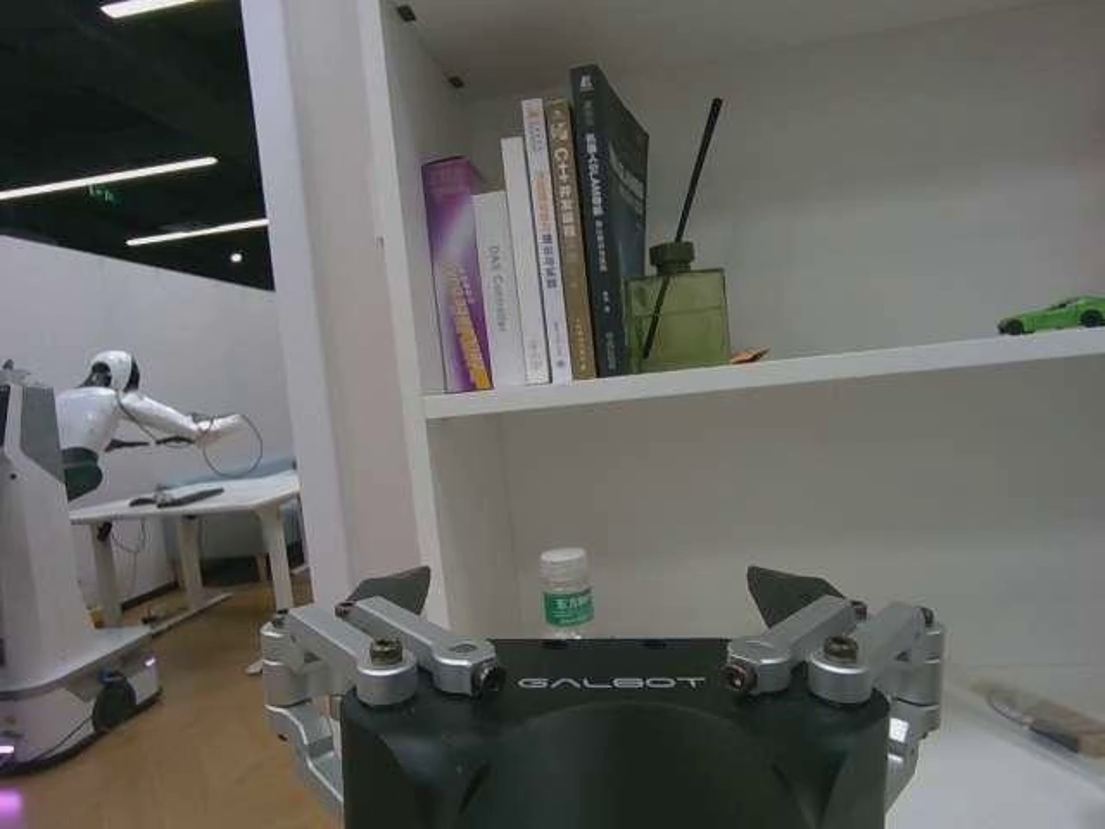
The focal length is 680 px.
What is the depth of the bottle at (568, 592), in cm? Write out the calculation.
Physical size ≈ 3.8 cm
Endpoints: (544, 595), (590, 591)
Size in pixels = √((590 − 544)² + (595 − 591)²) = 46 px
Distance = focal length × physical size ÷ size in pixels = 680 × 3.8 ÷ 46 = 56.2 cm
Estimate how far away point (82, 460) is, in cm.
251.3
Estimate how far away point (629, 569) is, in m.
0.769
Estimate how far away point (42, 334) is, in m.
3.625
